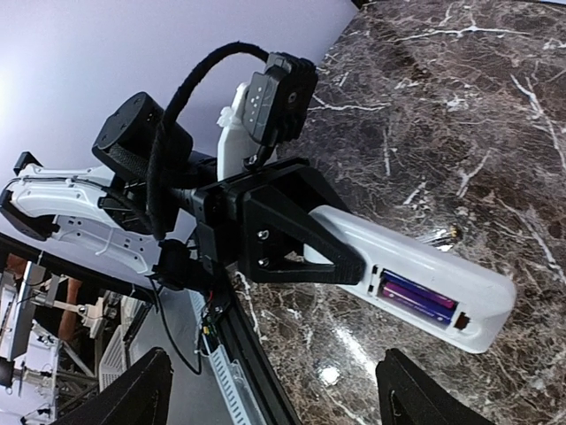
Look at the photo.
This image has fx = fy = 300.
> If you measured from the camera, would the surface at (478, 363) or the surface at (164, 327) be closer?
Looking at the surface at (478, 363) and the surface at (164, 327), the camera sits closer to the surface at (478, 363).
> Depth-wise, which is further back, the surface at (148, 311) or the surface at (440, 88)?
Checking the surface at (148, 311) against the surface at (440, 88), the farther from the camera turns out to be the surface at (148, 311).
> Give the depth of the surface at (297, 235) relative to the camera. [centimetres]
The surface at (297, 235) sits 17.1 cm from the camera.
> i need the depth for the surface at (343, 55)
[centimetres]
Along the camera's viewing axis, the surface at (343, 55) is 59.5 cm out.
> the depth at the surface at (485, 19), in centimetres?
The surface at (485, 19) has a depth from the camera of 33.7 cm.
